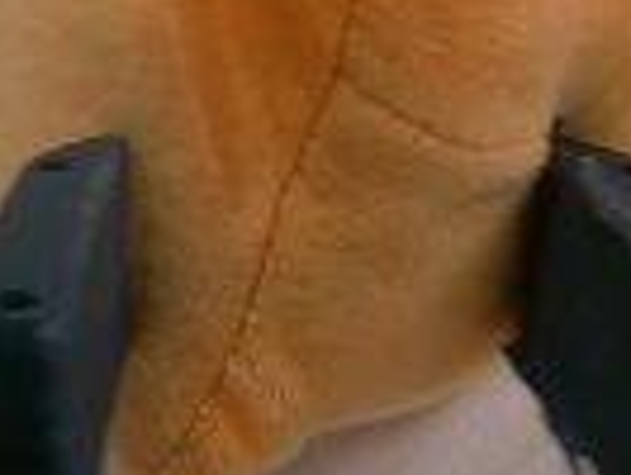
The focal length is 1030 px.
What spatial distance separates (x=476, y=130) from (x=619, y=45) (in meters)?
0.016

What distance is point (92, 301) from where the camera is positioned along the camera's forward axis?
8.1 cm

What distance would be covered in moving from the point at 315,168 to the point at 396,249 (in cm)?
1.1

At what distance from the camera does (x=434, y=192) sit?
90 millimetres

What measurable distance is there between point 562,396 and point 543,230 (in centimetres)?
1.5

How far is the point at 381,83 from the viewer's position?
8.6 cm

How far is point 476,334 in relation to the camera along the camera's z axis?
10.2cm

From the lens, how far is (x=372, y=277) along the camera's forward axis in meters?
0.094

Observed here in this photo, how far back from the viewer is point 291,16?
8.6 cm

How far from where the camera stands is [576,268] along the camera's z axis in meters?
0.090

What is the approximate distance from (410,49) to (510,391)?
0.096 metres

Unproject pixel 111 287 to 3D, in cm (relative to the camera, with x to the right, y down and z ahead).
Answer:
(-1.8, 0.4, 8.9)

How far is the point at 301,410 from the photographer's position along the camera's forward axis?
0.321ft

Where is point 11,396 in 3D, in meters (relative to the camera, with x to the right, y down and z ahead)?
(-0.021, 0.011, 0.072)

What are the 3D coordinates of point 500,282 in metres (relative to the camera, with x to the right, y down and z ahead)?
(0.017, 0.004, 0.099)

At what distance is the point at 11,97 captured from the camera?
0.103m

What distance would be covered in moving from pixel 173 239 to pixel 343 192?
0.055 ft

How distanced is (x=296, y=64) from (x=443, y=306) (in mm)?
27
